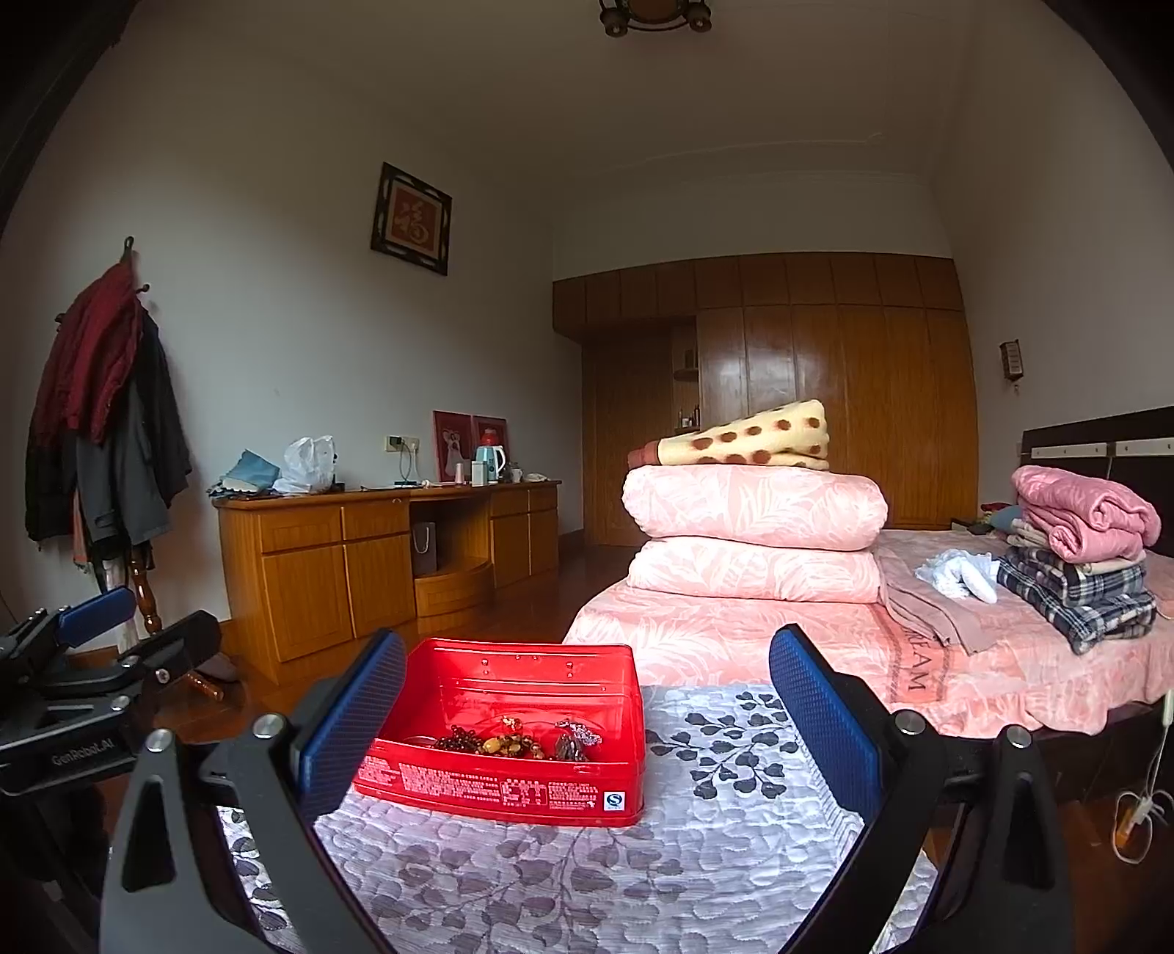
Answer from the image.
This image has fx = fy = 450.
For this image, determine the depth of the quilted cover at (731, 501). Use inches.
39.4
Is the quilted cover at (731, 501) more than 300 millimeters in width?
no
